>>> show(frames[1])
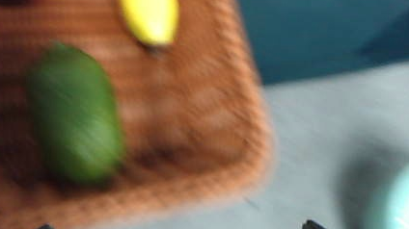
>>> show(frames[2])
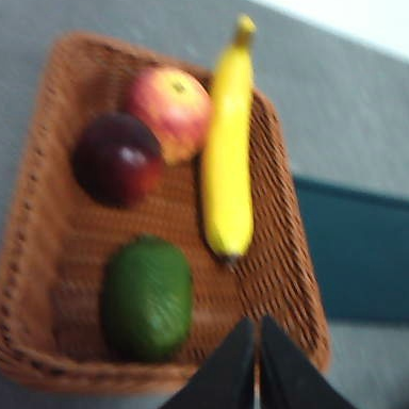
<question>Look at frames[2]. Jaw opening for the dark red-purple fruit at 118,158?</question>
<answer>~5.9 cm</answer>
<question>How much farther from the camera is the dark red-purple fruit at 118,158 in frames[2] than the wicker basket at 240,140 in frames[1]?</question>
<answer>4.7 cm</answer>
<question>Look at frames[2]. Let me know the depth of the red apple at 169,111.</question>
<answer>~36.3 cm</answer>
